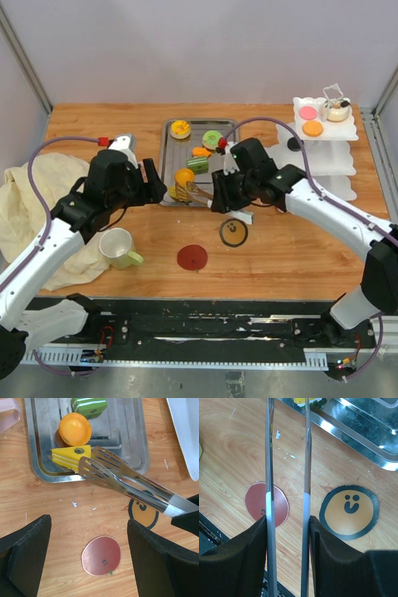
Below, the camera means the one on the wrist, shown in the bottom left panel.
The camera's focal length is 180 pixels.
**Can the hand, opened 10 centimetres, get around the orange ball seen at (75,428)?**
yes

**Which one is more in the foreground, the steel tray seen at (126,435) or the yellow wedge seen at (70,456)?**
yellow wedge

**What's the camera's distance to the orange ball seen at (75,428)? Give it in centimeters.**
32.6

